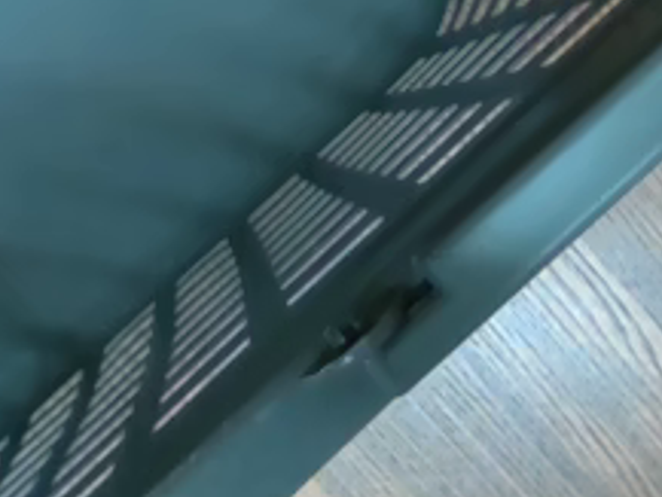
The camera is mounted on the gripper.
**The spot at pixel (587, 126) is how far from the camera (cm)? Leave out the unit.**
16.2

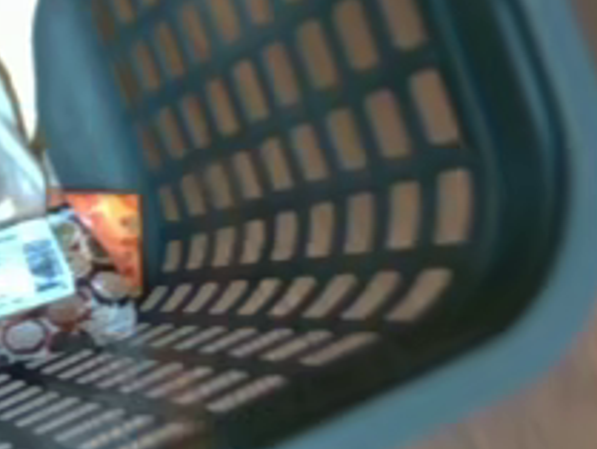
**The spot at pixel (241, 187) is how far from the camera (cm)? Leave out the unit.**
43.0

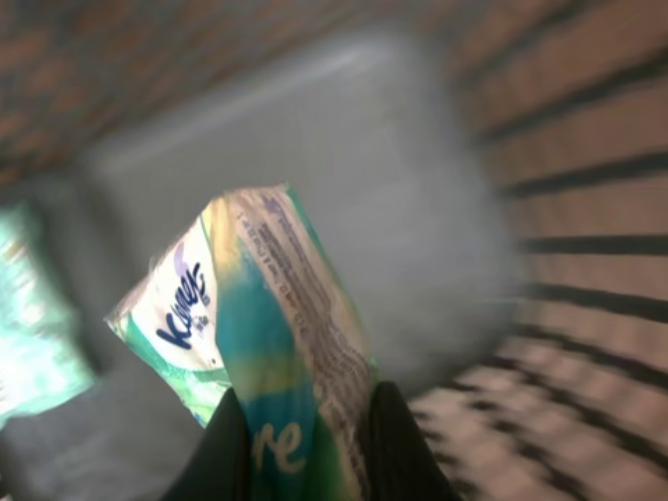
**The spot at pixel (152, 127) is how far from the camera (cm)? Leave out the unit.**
27.5

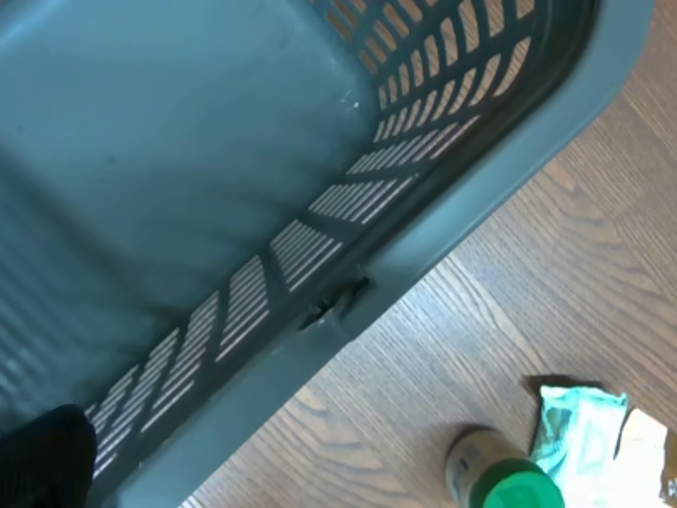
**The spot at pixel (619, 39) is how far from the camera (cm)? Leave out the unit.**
16.4

